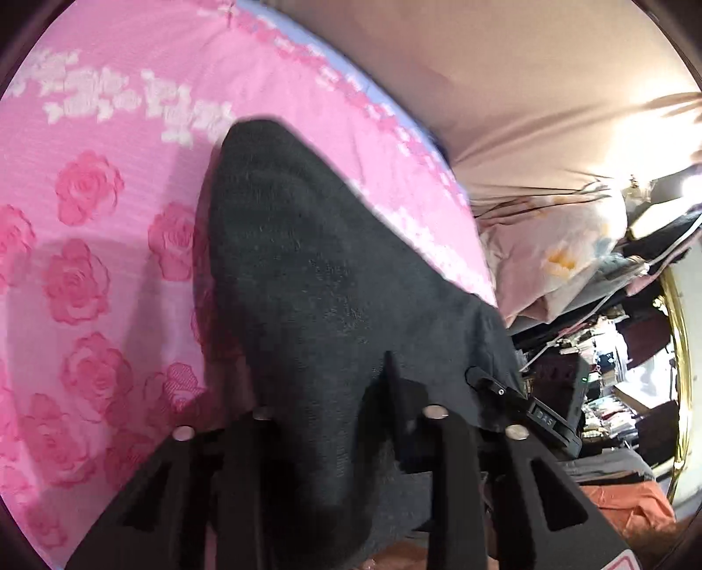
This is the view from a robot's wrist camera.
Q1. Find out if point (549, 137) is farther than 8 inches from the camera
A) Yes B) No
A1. A

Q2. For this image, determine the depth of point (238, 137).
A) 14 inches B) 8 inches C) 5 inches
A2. C

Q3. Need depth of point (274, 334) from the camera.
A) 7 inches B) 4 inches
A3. B

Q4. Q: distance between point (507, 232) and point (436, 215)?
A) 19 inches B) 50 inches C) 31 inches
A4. A

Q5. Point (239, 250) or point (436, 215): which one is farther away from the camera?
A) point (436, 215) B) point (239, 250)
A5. A

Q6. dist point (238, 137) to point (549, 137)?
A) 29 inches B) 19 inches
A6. A

